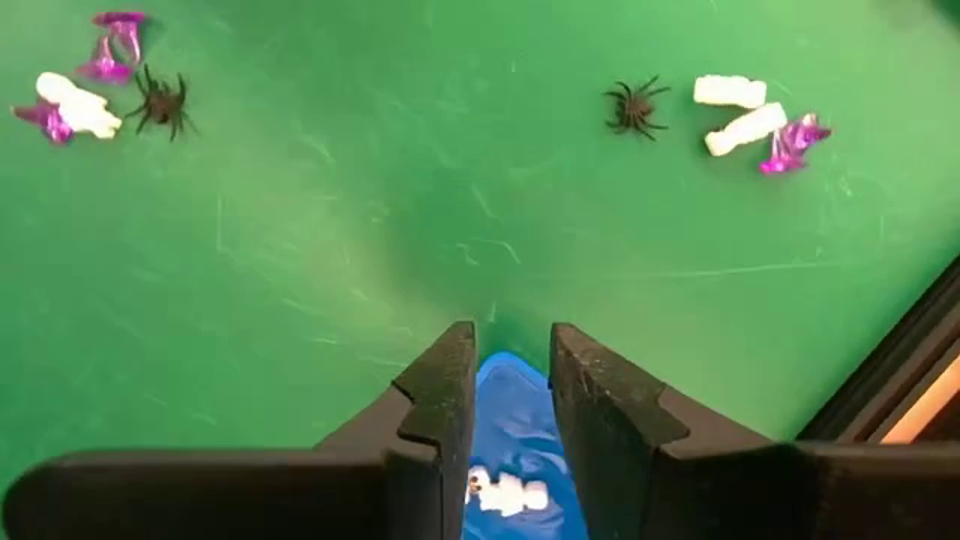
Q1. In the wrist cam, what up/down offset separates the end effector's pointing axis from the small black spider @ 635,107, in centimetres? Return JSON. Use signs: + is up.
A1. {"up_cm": 4.5}

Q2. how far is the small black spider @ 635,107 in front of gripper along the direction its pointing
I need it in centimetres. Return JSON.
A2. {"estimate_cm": 15.7}

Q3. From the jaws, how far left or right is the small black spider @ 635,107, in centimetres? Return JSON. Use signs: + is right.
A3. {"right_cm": 6.7}

